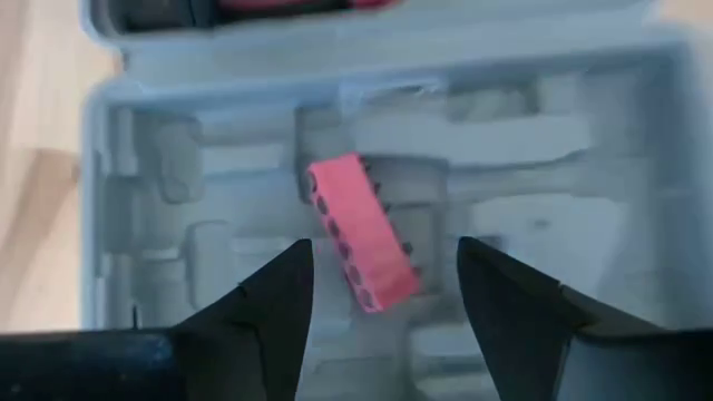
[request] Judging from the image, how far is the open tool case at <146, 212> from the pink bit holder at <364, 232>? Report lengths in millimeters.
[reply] My estimate is 78 mm.
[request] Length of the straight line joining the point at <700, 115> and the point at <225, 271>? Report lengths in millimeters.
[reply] Somewhere around 160 mm.
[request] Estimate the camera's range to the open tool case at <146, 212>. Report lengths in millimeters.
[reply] The depth is 126 mm.
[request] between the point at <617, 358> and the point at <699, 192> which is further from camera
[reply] Probably the point at <699, 192>.
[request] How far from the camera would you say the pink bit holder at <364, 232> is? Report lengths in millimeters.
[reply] The depth is 110 mm.
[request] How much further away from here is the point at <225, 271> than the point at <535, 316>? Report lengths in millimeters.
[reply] Looks like 56 mm.
